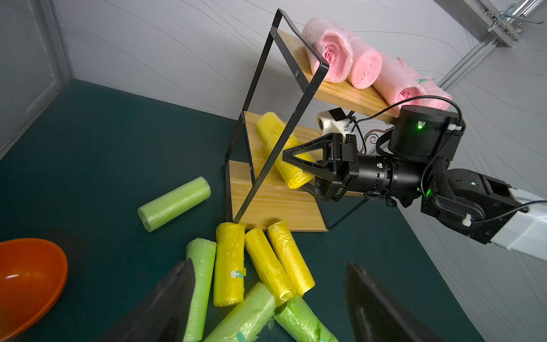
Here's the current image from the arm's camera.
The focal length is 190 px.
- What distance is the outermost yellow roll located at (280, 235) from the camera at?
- 42.2 cm.
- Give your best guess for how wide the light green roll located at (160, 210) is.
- 4.7 cm.
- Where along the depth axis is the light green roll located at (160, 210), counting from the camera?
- 36.4 cm.
